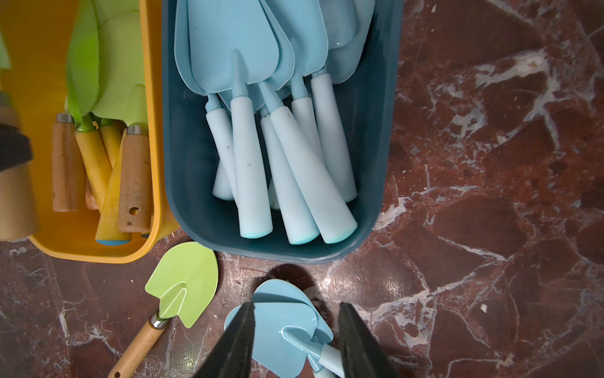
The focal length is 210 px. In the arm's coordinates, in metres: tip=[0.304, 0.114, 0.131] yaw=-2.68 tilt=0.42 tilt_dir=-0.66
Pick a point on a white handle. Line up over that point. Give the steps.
White handle: pixel (330, 128)
Going straight down, the gripper lands at: (313, 258)
Offset right in the picture ~ 0.010 m
Offset up in the picture ~ 0.091 m
Picture right, in the arm's axes = (cos(yaw), sin(yaw)) = (cos(-2.68), sin(-2.68)) = (-0.895, -0.445)
Picture up, in the arm's axes = (-sin(yaw), cos(yaw)) = (0.445, -0.895)
Move = offset right * picture right + offset up * picture up = 0.010 * (-0.895, -0.445) + 0.091 * (0.445, -0.895) = (0.032, -0.086) m
Target = tip + move = (0.304, 0.114) + (0.032, -0.086) = (0.336, 0.028) m
Distance to move = sqrt(0.032**2 + (-0.086)**2) = 0.092 m
Lined up already (within 0.02 m)? 0.092 >= 0.02, so no
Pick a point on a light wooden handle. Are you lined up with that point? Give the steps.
Light wooden handle: pixel (135, 213)
Going straight down, the gripper lands at: (313, 258)
Offset right in the picture ~ -0.154 m
Offset up in the picture ~ 0.024 m
Picture right, in the arm's axes = (cos(yaw), sin(yaw)) = (cos(-2.68), sin(-2.68)) = (-0.895, -0.445)
Picture up, in the arm's axes = (-sin(yaw), cos(yaw)) = (0.445, -0.895)
Move = offset right * picture right + offset up * picture up = -0.154 * (-0.895, -0.445) + 0.024 * (0.445, -0.895) = (0.149, 0.047) m
Target = tip + move = (0.304, 0.114) + (0.149, 0.047) = (0.453, 0.161) m
Distance to move = sqrt(0.149**2 + 0.047**2) = 0.156 m
Lined up (within 0.02 m)? 0.156 >= 0.02, so no
